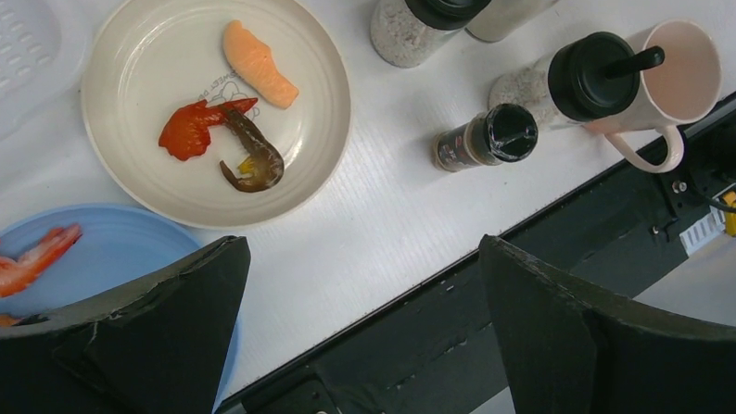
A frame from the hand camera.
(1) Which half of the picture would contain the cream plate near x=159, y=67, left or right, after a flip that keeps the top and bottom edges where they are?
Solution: right
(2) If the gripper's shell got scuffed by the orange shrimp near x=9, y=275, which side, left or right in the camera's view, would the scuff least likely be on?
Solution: right
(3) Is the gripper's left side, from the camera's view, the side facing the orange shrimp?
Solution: yes
